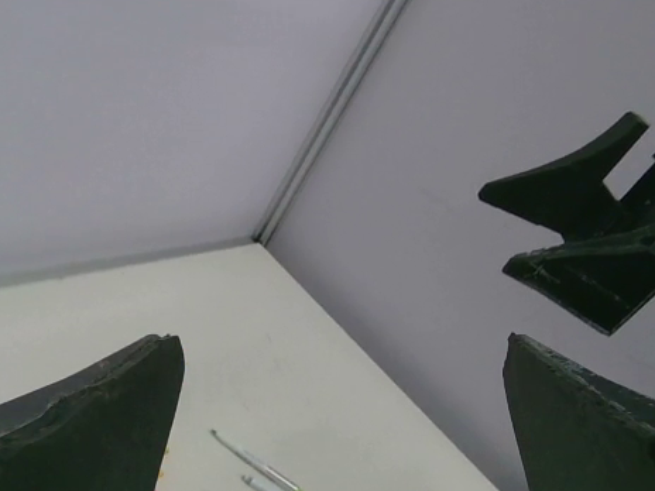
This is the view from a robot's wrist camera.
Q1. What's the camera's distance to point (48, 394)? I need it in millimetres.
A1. Estimated at 98 mm.

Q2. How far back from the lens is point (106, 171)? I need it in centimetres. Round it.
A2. I'd estimate 73 cm.

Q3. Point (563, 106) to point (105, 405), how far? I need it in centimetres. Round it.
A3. The distance is about 80 cm.

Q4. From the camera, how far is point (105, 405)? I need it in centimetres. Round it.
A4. Roughly 10 cm from the viewpoint.

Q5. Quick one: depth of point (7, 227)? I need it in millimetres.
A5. 672 mm or so.

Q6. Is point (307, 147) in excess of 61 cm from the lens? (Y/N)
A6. Y.

